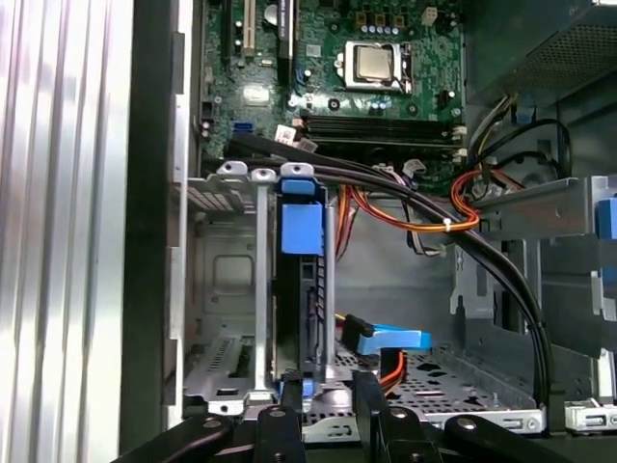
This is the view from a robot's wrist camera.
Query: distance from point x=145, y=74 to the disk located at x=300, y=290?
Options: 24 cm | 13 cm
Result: 13 cm
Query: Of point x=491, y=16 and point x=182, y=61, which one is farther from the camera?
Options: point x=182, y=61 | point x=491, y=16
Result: point x=491, y=16
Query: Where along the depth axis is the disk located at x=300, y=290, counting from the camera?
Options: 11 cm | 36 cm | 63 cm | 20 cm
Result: 20 cm
